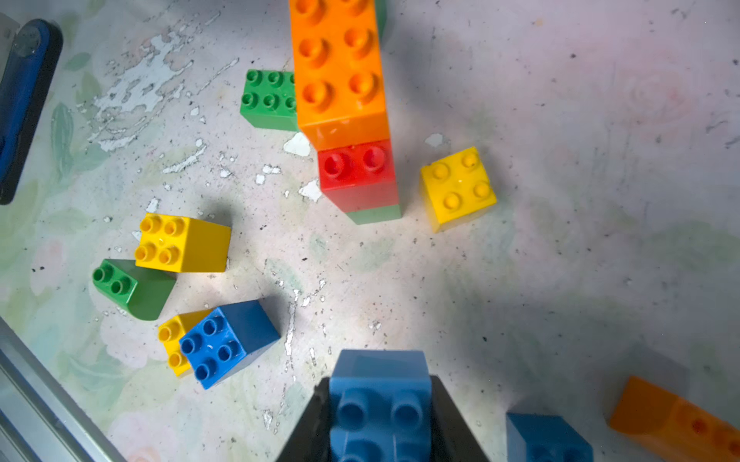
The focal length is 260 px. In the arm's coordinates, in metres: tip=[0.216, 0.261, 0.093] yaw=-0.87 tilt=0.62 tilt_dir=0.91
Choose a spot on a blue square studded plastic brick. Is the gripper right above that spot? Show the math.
Blue square studded plastic brick: at (380, 404)
Where the gripper would land: (375, 388)
Gap right in the image ≈ 0.004 m
Gap up in the image ≈ 0.002 m
Image right, in the arm's axes = (cos(yaw), sin(yaw)) = (cos(-0.87), sin(-0.87)) = (0.645, -0.764)
Image up, in the arm's axes = (-sin(yaw), cos(yaw)) = (0.764, 0.645)
Move = gap right × image right + gap up × image up = 0.004 × (0.645, -0.764) + 0.002 × (0.764, 0.645) = (0.004, -0.002) m
Goal = tip + move = (0.216, 0.261) + (0.004, -0.002) = (0.220, 0.259) m
Length of the move = √(0.004² + (-0.002)²) = 0.004 m
Lined up (within 0.02 m)? 0.004 < 0.02, so yes
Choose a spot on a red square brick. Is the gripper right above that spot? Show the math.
Red square brick: at (358, 176)
Where the gripper would land: (375, 388)
Gap right in the image ≈ -0.007 m
Gap up in the image ≈ 0.075 m
Image right, in the arm's axes = (cos(yaw), sin(yaw)) = (cos(-0.87), sin(-0.87)) = (0.645, -0.764)
Image up, in the arm's axes = (-sin(yaw), cos(yaw)) = (0.764, 0.645)
Move = gap right × image right + gap up × image up = -0.007 × (0.645, -0.764) + 0.075 × (0.764, 0.645) = (0.053, 0.054) m
Goal = tip + move = (0.216, 0.261) + (0.053, 0.054) = (0.269, 0.315) m
Length of the move = √(0.053² + 0.054²) = 0.076 m
Lined up (within 0.02 m)? 0.076 ≥ 0.02, so no
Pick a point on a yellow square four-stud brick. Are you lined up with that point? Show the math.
Yellow square four-stud brick: at (458, 186)
Where the gripper would land: (375, 388)
Gap right in the image ≈ 0.038 m
Gap up in the image ≈ 0.083 m
Image right, in the arm's axes = (cos(yaw), sin(yaw)) = (cos(-0.87), sin(-0.87)) = (0.645, -0.764)
Image up, in the arm's axes = (-sin(yaw), cos(yaw)) = (0.764, 0.645)
Move = gap right × image right + gap up × image up = 0.038 × (0.645, -0.764) + 0.083 × (0.764, 0.645) = (0.088, 0.025) m
Goal = tip + move = (0.216, 0.261) + (0.088, 0.025) = (0.304, 0.286) m
Length of the move = √(0.088² + 0.025²) = 0.091 m
Lined up (within 0.02 m)? 0.091 ≥ 0.02, so no
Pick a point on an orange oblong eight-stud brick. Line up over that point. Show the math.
Orange oblong eight-stud brick: at (340, 67)
Where the gripper would land: (375, 388)
Gap right in the image ≈ -0.010 m
Gap up in the image ≈ 0.104 m
Image right, in the arm's axes = (cos(yaw), sin(yaw)) = (cos(-0.87), sin(-0.87)) = (0.645, -0.764)
Image up, in the arm's axes = (-sin(yaw), cos(yaw)) = (0.764, 0.645)
Move = gap right × image right + gap up × image up = -0.010 × (0.645, -0.764) + 0.104 × (0.764, 0.645) = (0.073, 0.075) m
Goal = tip + move = (0.216, 0.261) + (0.073, 0.075) = (0.289, 0.336) m
Length of the move = √(0.073² + 0.075²) = 0.105 m
Lined up before the move (within 0.02 m)? 0.105 ≥ 0.02, so no
